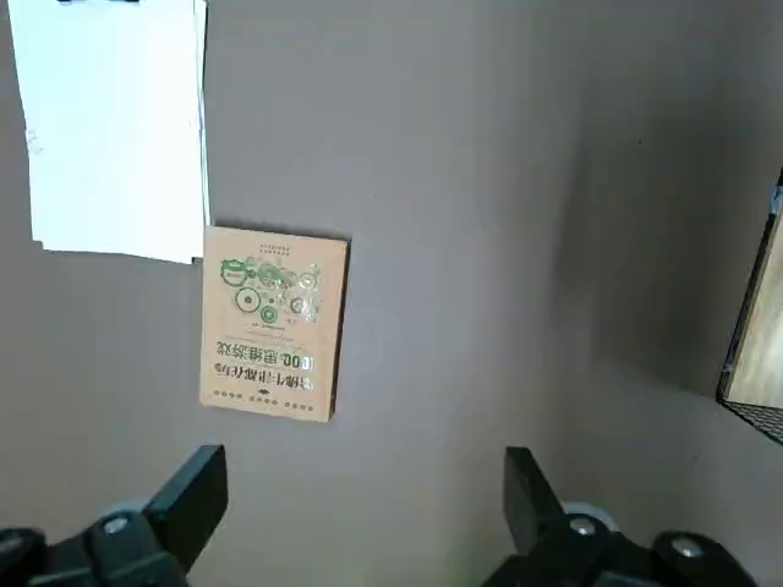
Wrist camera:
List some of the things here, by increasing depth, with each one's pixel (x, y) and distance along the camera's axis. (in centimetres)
- clipboard with white paper: [111, 92]; 55.3 cm
- tan book: [273, 302]; 57.5 cm

